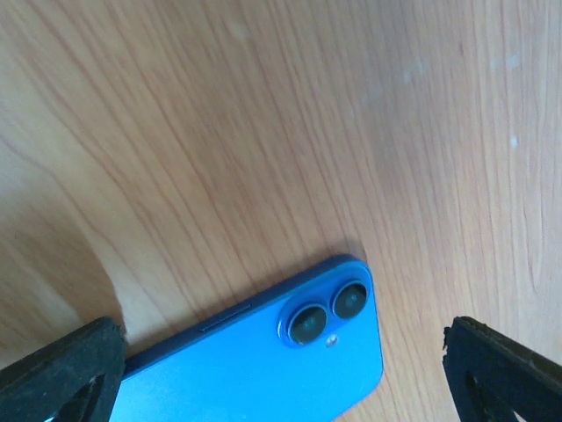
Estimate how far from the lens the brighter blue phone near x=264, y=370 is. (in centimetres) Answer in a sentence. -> In this image, the depth of the brighter blue phone near x=264, y=370 is roughly 11.6 centimetres.
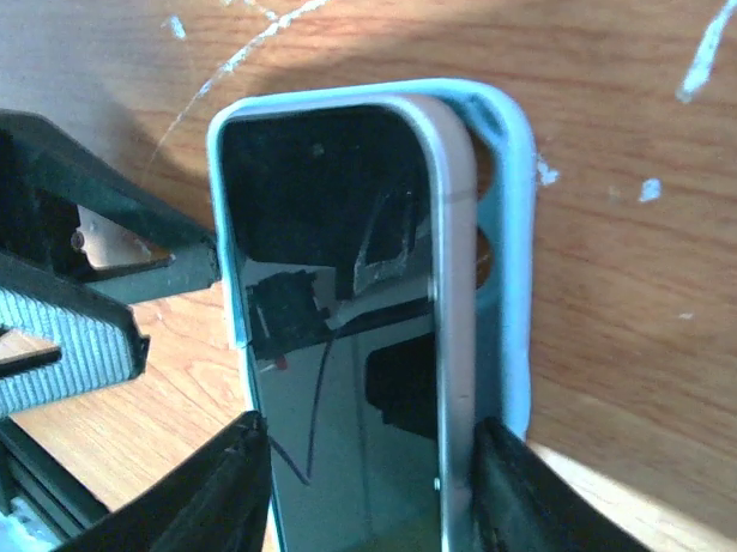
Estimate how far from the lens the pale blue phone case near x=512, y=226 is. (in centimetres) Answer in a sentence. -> In this image, the depth of the pale blue phone case near x=512, y=226 is roughly 8.4 centimetres.
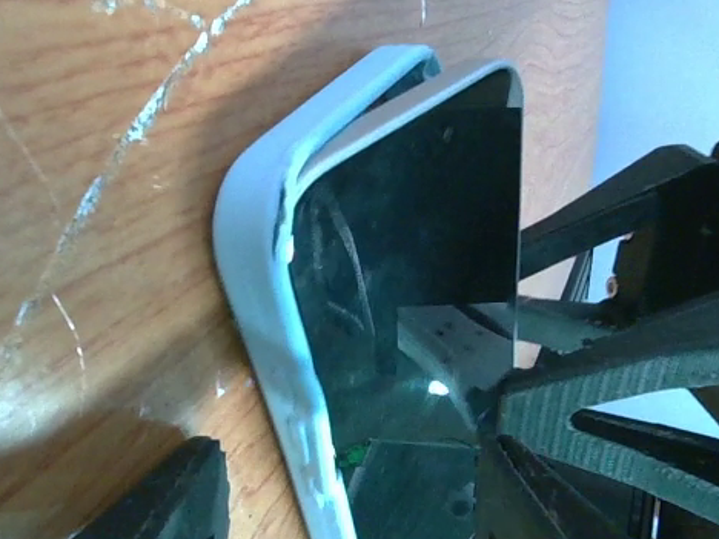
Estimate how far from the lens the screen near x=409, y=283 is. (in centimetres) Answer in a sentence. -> In this image, the depth of the screen near x=409, y=283 is roughly 11.1 centimetres.
